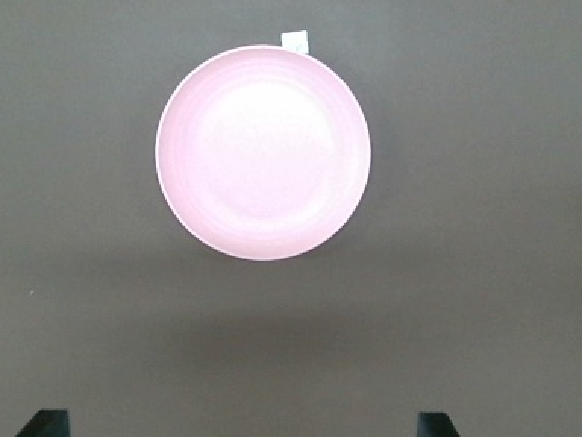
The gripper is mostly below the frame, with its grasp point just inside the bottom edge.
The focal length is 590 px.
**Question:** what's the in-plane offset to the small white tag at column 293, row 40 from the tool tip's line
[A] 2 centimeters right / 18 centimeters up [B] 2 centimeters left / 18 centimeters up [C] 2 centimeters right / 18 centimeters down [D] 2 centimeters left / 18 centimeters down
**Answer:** A

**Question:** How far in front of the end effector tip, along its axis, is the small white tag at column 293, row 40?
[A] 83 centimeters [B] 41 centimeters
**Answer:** B

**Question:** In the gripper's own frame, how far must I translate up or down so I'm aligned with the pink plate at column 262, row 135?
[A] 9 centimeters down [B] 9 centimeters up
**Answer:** B

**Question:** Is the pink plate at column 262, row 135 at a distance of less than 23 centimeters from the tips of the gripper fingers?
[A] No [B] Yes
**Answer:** A

